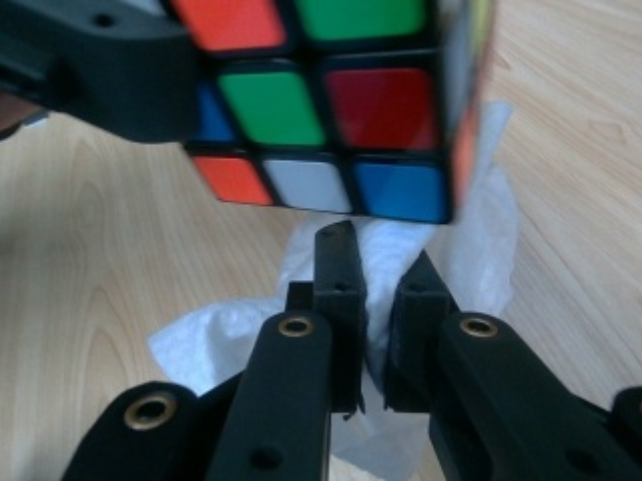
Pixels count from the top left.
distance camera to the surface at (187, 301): 8.8 inches
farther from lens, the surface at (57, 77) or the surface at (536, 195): the surface at (536, 195)
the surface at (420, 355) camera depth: 3.0 inches
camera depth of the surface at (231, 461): 1.8 inches
